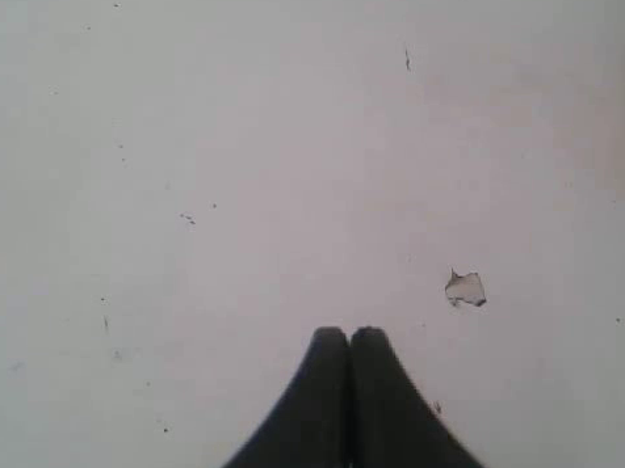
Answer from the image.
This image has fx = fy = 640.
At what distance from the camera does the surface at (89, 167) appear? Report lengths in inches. 13.4 in
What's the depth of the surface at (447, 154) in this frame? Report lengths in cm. 39.2 cm
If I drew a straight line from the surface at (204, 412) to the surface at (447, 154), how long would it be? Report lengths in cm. 21.9 cm
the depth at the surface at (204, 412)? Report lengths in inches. 10.0 in
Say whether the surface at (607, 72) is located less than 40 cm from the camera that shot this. No
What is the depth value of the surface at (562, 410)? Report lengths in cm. 27.7 cm
